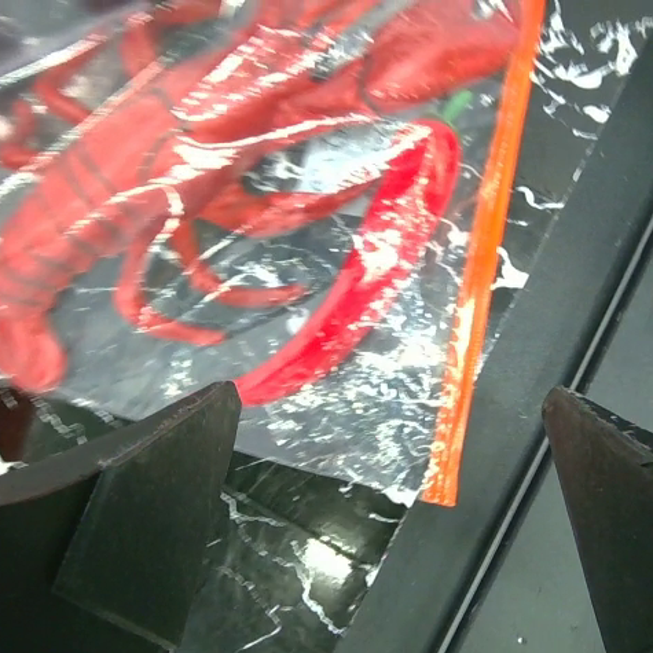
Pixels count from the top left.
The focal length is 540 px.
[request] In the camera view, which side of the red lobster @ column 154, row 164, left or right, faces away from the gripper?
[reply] Left.
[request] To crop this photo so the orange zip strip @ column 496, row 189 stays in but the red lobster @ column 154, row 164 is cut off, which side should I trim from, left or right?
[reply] Left.
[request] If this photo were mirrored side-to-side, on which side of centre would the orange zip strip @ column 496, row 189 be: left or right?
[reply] Left.
